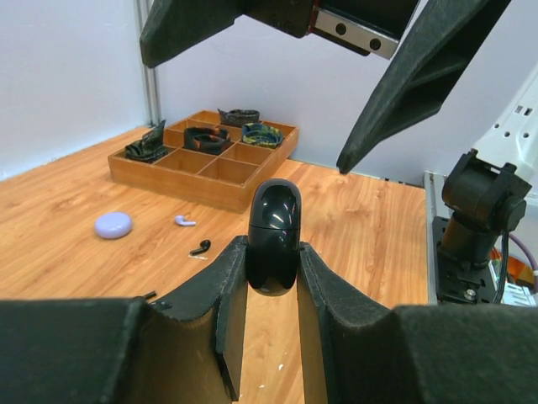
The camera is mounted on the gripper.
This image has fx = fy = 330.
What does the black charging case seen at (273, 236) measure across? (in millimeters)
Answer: about 19 millimeters
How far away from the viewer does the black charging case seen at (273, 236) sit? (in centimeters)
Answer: about 11.9 centimeters
